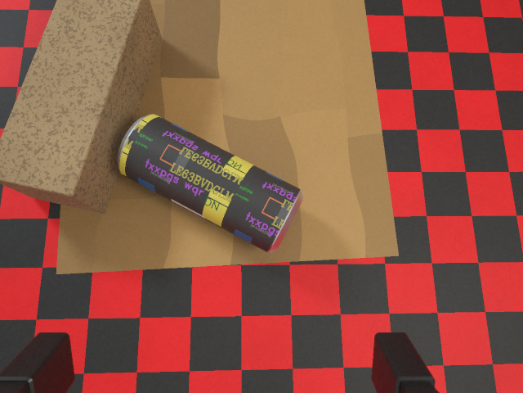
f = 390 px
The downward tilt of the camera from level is 76 degrees.
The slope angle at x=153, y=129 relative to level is 22 degrees.
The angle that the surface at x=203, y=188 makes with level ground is 26 degrees.
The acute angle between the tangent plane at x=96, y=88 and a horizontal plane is 0 degrees.
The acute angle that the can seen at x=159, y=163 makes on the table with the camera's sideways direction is 28 degrees.
